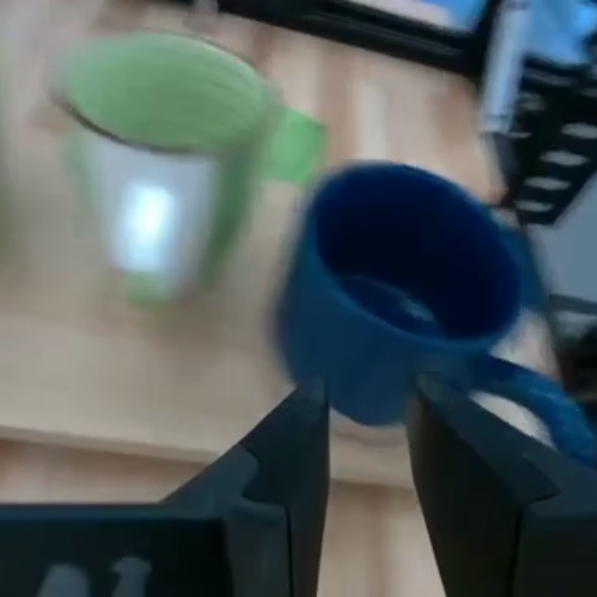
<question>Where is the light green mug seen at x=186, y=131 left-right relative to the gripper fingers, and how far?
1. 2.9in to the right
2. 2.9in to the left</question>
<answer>2</answer>
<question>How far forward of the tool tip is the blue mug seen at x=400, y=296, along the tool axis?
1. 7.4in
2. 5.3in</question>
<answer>1</answer>
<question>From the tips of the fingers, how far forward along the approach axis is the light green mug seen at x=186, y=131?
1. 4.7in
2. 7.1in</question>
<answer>2</answer>
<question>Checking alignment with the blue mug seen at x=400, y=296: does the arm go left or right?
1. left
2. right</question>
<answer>2</answer>
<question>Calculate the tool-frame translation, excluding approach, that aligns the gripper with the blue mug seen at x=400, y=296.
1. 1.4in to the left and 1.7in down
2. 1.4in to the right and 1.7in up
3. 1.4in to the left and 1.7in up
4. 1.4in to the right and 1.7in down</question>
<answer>4</answer>
